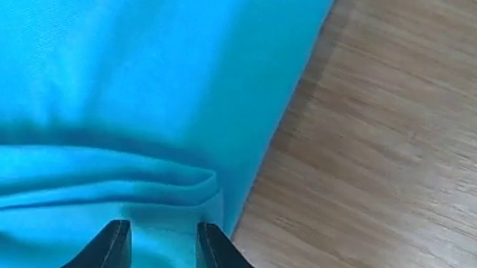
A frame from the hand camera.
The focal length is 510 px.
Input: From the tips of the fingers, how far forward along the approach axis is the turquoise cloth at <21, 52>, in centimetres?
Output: 5.2 centimetres
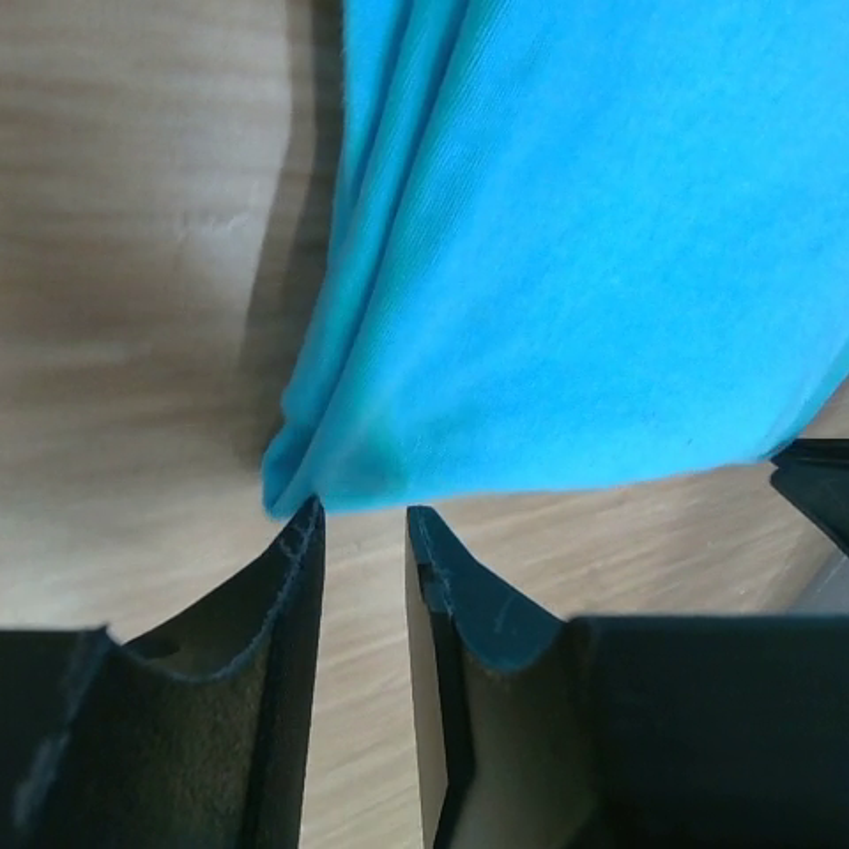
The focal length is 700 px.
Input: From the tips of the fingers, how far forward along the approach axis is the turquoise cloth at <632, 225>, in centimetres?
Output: 4.3 centimetres
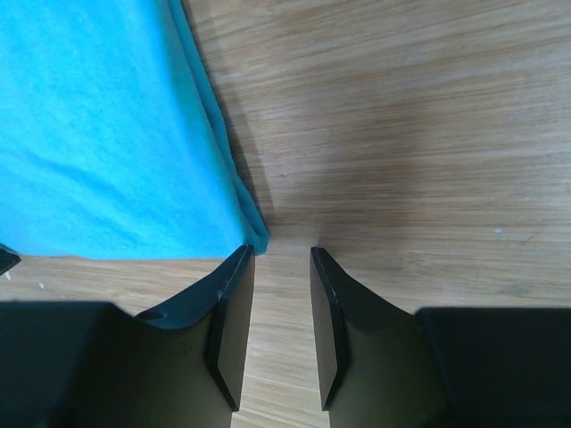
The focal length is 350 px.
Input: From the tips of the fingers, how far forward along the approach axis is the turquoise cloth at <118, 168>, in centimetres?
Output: 3.6 centimetres
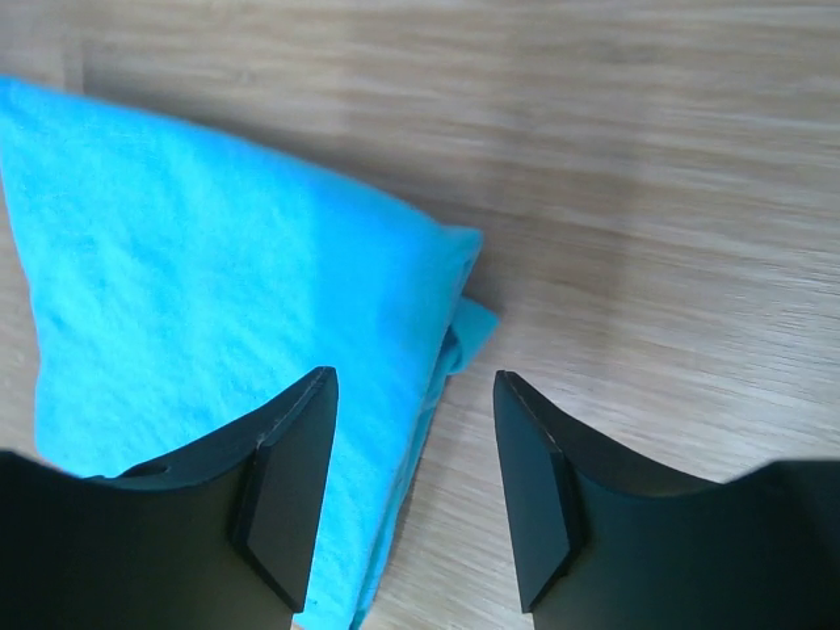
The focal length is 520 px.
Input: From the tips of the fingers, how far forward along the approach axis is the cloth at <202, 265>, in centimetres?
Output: 6.6 centimetres
